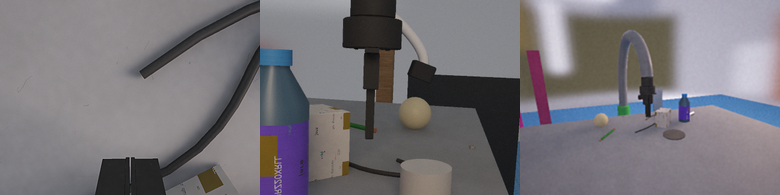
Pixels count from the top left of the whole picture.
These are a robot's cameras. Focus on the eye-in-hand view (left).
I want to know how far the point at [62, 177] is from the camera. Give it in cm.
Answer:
It's roughly 13.8 centimetres from the lens.
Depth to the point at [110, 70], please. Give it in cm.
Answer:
I'd say 11.3 centimetres.
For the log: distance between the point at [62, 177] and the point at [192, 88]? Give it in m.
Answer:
Around 0.110 metres.
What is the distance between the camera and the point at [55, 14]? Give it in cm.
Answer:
About 10.3 centimetres from the camera.
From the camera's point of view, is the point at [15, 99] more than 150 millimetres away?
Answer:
No.
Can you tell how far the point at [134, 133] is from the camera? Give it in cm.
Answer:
Around 12.6 centimetres.
